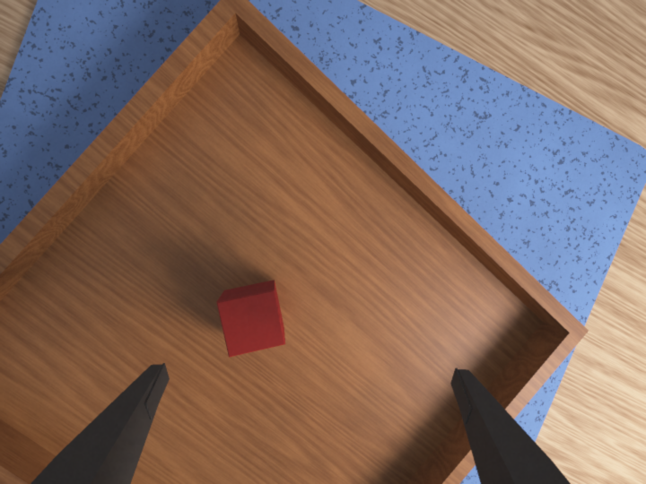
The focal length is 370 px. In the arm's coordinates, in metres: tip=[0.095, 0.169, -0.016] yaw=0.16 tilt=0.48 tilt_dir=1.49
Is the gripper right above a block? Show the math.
Block: at (251, 318)
Spot straight below the gripper: (301, 329)
Error right in the image: about -0.024 m
Error up in the image: about 0.014 m
Image right, in the arm's axes = (cos(yaw), sin(yaw)) = (cos(0.16), sin(0.16)) = (0.987, 0.159)
Image up, in the arm's axes = (-sin(yaw), cos(yaw)) = (-0.159, 0.987)
Move = error right * image right + error up * image up = -0.024 * (0.987, 0.159) + 0.014 * (-0.159, 0.987) = (-0.026, 0.010) m
Target = tip + move = (0.095, 0.169) + (-0.026, 0.010) = (0.069, 0.179) m
Distance to move = sqrt((-0.026)^2 + 0.010^2) = 0.028 m
Lined up (within 0.02 m)? 0.028 >= 0.02, so no
